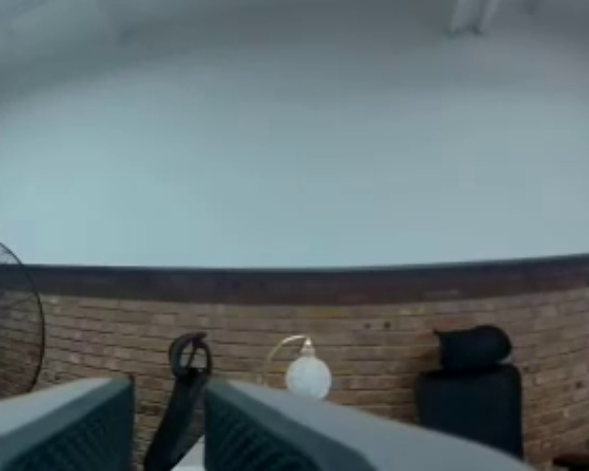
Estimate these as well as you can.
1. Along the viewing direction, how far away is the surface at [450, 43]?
Roughly 5.8 feet.
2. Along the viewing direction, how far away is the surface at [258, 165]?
Roughly 4.8 feet.
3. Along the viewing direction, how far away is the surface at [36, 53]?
Roughly 5.5 feet.
